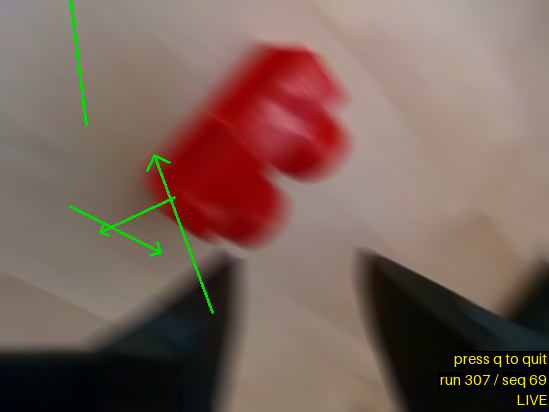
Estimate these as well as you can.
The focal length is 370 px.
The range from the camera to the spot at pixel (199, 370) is 66 mm.
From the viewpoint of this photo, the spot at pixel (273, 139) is 115 mm away.
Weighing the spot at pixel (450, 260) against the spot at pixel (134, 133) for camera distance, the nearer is the spot at pixel (134, 133).
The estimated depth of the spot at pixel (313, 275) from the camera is 172 mm.
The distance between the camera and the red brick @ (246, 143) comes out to 113 mm.
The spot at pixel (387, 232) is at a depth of 180 mm.
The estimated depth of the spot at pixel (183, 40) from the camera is 125 mm.
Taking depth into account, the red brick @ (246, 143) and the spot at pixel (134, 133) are 44 mm apart.
